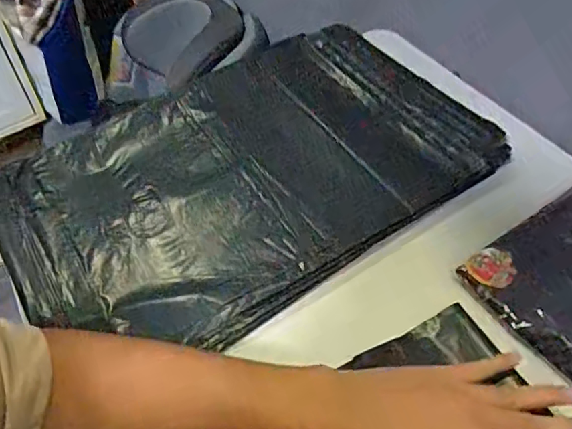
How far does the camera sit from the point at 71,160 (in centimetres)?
56.0

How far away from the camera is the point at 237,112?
596 millimetres

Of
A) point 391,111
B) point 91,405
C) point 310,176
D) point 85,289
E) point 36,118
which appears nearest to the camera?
point 91,405

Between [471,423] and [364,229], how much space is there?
19.4cm

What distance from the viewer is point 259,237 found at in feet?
1.67

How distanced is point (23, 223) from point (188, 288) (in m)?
0.19

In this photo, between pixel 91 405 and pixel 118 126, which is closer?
pixel 91 405

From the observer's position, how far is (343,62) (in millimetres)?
663

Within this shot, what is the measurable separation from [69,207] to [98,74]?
909mm

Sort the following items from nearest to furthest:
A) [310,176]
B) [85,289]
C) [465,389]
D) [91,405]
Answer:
[91,405] → [465,389] → [85,289] → [310,176]

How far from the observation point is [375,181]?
21.40 inches

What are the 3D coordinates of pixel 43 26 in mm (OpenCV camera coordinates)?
(-559, -433, 1100)

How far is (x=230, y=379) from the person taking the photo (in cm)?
36.2

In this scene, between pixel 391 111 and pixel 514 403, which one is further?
pixel 391 111

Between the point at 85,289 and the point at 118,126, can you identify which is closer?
the point at 85,289

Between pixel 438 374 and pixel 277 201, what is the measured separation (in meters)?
0.23

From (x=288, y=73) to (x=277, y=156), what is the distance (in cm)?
14.0

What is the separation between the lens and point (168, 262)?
485 mm

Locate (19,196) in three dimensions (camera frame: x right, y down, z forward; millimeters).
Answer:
(-287, -20, 519)

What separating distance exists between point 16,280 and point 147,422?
215 mm

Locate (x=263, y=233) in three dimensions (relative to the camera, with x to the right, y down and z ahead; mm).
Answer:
(-24, 18, 511)

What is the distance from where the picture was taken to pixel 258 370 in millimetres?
377

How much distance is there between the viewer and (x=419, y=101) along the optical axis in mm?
620
